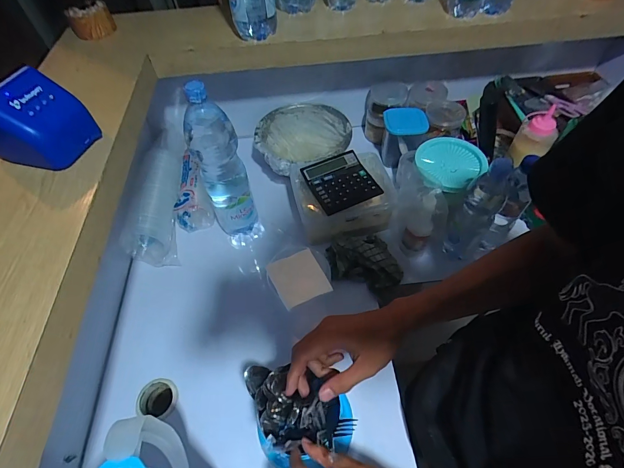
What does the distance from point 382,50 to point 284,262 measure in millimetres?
462

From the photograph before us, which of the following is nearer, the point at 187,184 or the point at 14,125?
the point at 14,125

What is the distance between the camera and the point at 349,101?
2.949ft

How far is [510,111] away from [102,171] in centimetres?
89.7

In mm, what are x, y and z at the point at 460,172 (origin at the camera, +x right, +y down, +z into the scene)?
(287, -119, 649)

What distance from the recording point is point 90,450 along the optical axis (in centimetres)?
53.0

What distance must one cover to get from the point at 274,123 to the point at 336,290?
0.445 m

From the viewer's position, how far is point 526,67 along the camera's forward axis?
915 millimetres

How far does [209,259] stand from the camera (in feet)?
2.522

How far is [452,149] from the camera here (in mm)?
681

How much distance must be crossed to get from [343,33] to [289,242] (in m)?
0.438

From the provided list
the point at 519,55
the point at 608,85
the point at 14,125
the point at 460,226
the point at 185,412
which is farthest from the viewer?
the point at 519,55

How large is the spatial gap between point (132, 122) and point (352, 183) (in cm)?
40.6

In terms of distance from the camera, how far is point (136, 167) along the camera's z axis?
0.770 metres

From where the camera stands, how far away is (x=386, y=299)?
66.2cm

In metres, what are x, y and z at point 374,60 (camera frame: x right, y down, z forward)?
(0.131, -0.364, 0.707)

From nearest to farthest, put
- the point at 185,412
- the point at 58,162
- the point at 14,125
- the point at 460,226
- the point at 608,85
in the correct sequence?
the point at 14,125, the point at 58,162, the point at 185,412, the point at 460,226, the point at 608,85

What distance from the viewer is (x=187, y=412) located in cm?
55.2

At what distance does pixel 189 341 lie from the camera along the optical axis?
62.1cm

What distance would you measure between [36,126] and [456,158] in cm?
67.9

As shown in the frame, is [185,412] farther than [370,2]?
No

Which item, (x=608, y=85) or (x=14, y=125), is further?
(x=608, y=85)

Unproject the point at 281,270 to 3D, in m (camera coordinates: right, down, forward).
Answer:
(-0.049, 0.057, 0.534)
